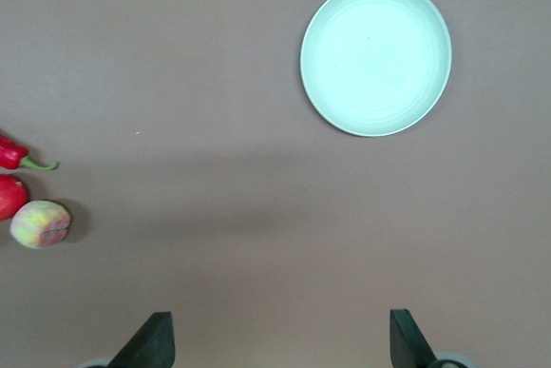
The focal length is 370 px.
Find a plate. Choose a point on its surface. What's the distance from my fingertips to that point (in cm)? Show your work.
Where the fingertips would meet: pixel (282, 317), depth ≈ 16.4 cm
Plate: pixel (376, 52), depth ≈ 56.4 cm
Forward = object depth - fingertip depth = 56.4 - 16.4 = 40.0 cm
Right of the fingertips ≈ 11.9 cm
Down from the fingertips ≈ -26.0 cm
Distance = √(forward² + right² + down²) = √(40.0² + 11.9² + (-26.0)²) = 49.2 cm
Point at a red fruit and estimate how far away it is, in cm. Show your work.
Position in the image: (13, 191)
Opposite edges: (14, 177), (14, 215)
Apparent size = 215 - 177 = 38 px
Actual size ≈ 6.2 cm
Depth = focal length × actual size / apparent size = 370 × 6.2 / 38 = 60.4 cm
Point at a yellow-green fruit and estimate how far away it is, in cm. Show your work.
Position in the image: (41, 223)
Opposite edges: (31, 247), (48, 201)
Apparent size = √((48 - 31)² + (247 - 201)²) = 49 px
Actual size ≈ 7.6 cm
Depth = focal length × actual size / apparent size = 370 × 7.6 / 49 = 57.4 cm
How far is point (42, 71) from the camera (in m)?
0.58
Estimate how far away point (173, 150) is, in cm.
60.5
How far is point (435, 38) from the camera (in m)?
0.55
